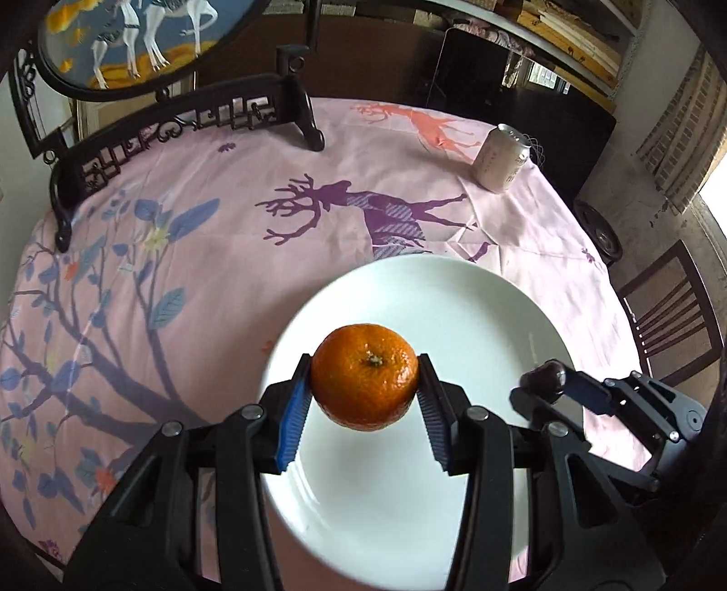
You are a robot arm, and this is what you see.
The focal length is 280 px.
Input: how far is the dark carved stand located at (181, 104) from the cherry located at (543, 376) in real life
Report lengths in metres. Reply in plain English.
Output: The distance is about 0.438 metres.
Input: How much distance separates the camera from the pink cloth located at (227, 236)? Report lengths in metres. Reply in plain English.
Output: I'd estimate 0.231 metres.
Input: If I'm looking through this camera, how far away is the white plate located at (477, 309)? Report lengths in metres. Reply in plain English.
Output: It's roughly 0.225 metres from the lens.
